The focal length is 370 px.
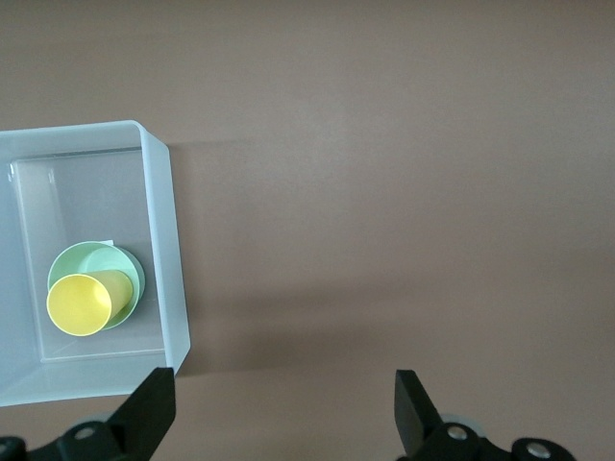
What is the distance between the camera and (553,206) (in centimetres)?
53.2

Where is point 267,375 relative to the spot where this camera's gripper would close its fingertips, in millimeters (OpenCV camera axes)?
(-54, 147, 390)

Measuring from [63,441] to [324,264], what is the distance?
0.447 meters

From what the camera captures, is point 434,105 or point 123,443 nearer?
point 123,443

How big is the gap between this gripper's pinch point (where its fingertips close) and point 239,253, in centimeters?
38.4

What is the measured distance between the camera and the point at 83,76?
1.659 feet

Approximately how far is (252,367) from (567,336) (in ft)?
1.556

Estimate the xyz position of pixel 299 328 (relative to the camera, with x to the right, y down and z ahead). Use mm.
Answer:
(-16, 139, 548)

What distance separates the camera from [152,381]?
0.439ft

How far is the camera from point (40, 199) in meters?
0.526

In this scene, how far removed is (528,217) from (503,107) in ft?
0.528

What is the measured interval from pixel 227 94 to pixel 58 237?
31.9cm

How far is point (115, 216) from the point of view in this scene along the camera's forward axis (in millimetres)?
530

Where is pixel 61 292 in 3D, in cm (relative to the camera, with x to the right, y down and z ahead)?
(-29.9, 7.0, 44.4)

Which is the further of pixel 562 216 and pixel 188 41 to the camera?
pixel 562 216

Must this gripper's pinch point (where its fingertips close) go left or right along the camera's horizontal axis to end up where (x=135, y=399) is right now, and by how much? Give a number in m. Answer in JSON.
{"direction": "left", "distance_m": 0.048}

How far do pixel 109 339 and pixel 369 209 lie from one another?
0.427 meters

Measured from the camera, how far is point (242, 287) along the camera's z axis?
0.541 m

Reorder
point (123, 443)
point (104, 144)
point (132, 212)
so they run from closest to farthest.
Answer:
point (123, 443), point (104, 144), point (132, 212)

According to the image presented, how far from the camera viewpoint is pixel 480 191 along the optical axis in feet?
1.733

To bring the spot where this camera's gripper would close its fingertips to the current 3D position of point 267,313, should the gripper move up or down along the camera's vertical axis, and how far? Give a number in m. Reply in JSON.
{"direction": "down", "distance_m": 0.053}

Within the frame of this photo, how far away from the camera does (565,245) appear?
1.766 feet

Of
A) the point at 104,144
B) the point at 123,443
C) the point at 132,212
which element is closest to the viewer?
the point at 123,443

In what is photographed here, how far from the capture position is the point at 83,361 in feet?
1.759

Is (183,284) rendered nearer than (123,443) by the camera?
No

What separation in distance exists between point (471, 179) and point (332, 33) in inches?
11.00

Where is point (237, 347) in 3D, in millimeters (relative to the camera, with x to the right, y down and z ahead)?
(-108, 167, 550)
